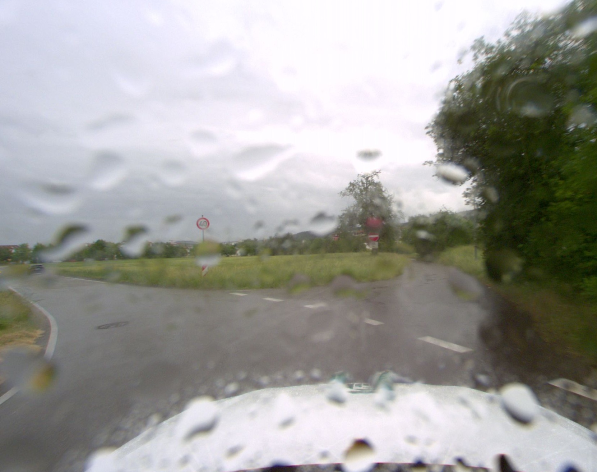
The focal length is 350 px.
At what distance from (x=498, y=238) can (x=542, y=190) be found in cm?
215

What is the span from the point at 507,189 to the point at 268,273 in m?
11.5

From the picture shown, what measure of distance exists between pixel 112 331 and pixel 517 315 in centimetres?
882

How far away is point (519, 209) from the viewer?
7111mm

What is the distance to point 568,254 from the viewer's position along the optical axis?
546cm

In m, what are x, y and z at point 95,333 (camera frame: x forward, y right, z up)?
(8.35, -4.29, -2.10)

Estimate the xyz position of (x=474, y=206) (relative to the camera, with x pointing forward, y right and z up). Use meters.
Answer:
(9.11, 4.94, 0.82)

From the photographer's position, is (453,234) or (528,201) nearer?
(528,201)

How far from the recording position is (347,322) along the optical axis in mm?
7223

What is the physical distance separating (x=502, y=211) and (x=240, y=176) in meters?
13.0

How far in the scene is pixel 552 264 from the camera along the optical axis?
6.42m

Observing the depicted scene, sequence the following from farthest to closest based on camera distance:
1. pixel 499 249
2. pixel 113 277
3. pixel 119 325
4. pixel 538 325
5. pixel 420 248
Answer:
pixel 420 248, pixel 113 277, pixel 499 249, pixel 119 325, pixel 538 325

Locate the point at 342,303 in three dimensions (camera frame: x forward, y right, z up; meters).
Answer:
(9.95, 1.32, -1.94)

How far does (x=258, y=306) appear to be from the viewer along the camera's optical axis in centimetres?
992

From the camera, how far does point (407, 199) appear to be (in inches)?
737

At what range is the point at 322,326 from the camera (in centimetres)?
719

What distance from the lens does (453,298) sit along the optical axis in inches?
376

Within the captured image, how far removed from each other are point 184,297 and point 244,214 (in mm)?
4761

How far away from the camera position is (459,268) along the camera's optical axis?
1965 centimetres

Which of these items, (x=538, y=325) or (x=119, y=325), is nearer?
(x=538, y=325)

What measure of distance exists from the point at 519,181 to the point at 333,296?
6.43m

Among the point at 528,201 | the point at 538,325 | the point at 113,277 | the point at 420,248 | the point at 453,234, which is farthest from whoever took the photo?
the point at 420,248

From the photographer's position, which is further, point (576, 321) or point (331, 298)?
point (331, 298)
